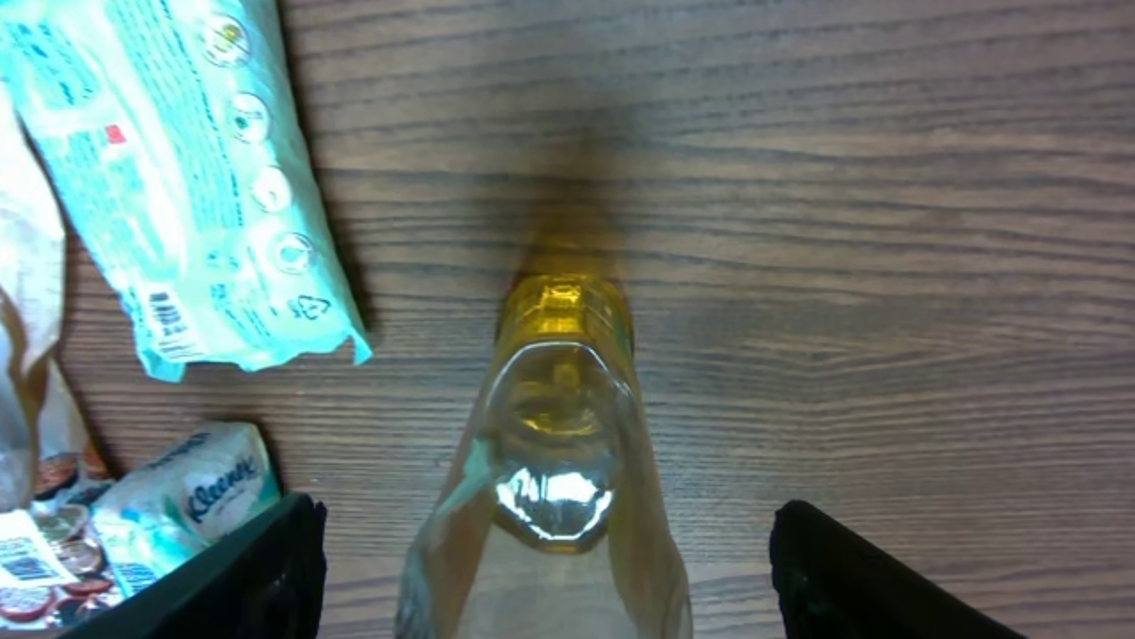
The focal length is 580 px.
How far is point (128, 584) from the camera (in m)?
0.176
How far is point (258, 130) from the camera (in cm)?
15.4
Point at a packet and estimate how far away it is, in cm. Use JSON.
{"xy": [151, 91], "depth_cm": 15.4}
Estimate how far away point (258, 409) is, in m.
0.212
